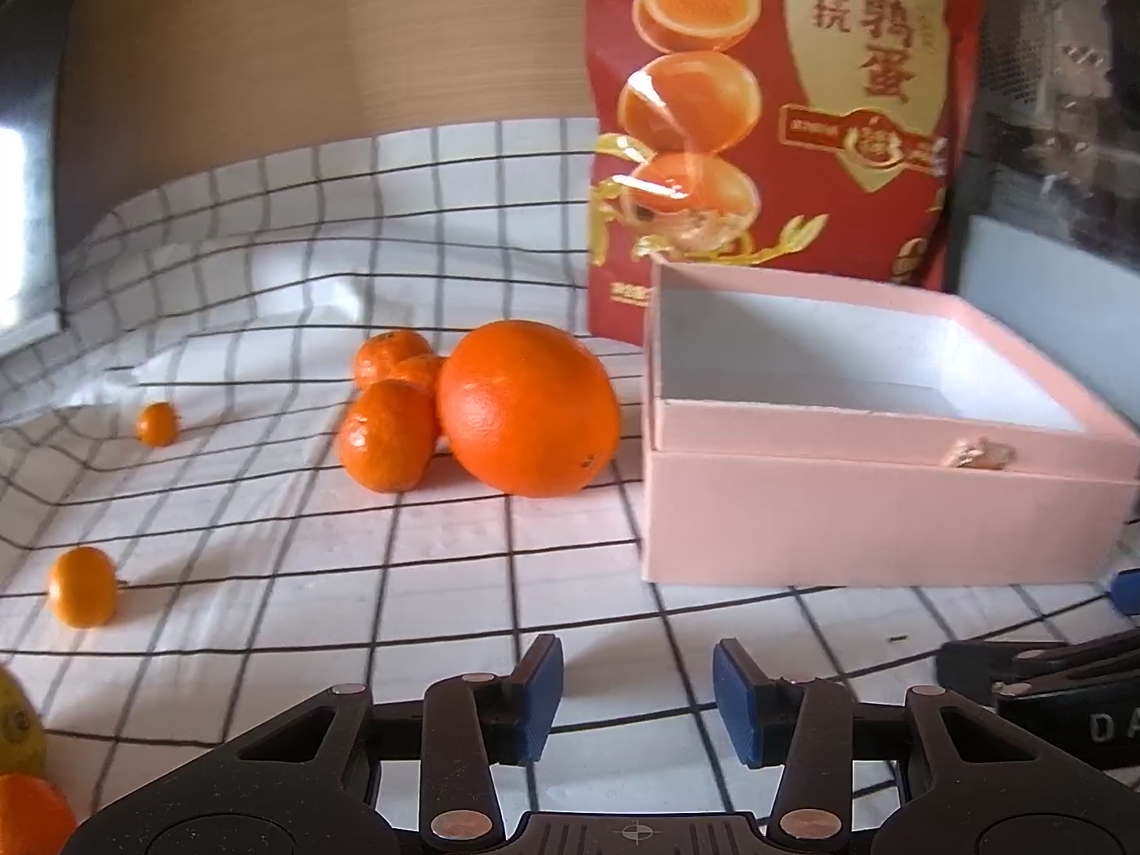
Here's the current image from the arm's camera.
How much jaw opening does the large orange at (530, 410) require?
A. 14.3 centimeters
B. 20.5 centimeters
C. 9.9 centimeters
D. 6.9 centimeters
D
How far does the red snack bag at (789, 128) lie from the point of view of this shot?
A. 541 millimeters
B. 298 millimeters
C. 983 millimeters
B
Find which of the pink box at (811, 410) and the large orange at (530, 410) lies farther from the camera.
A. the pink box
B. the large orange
B
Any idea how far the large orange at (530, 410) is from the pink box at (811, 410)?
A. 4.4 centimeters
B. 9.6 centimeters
B
